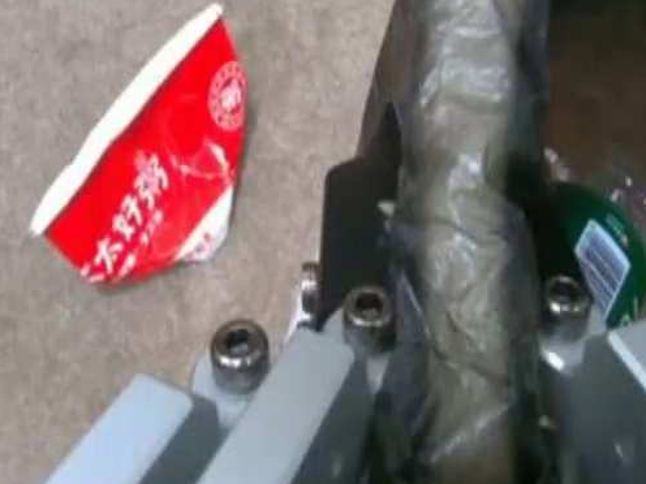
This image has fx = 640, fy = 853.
<question>Find the true width of the crushed red-and-white paper cup near (140, 204). [inches] Digits only.</question>
<answer>3.9</answer>
